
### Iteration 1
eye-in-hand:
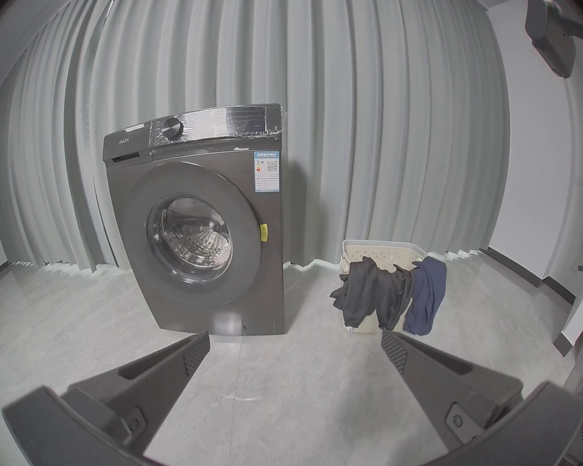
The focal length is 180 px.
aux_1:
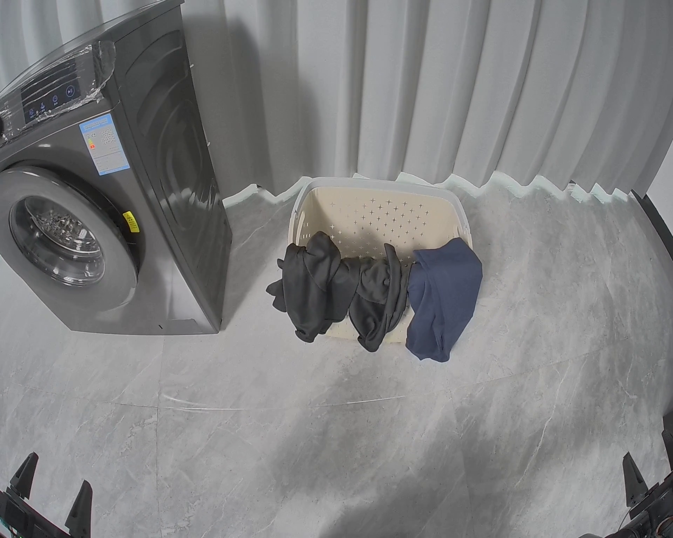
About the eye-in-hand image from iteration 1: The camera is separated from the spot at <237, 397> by 45.6cm.

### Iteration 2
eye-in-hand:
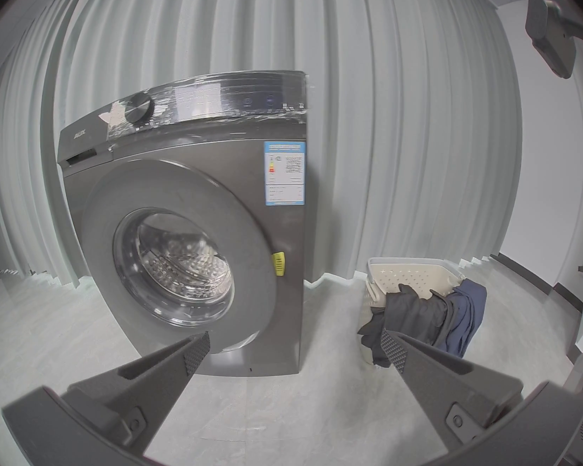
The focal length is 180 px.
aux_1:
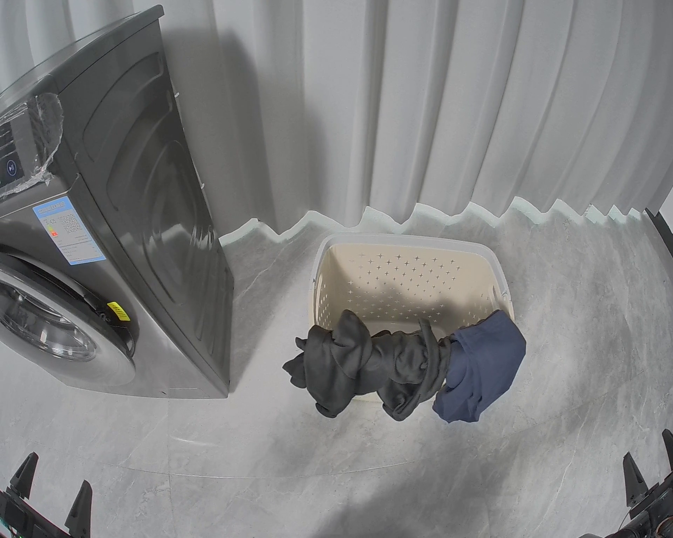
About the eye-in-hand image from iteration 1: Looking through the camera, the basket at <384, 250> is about 81.5cm away.
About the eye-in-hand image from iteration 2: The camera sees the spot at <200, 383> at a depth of 48.5cm.
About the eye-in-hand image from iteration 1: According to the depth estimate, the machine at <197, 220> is 61.3cm from the camera.
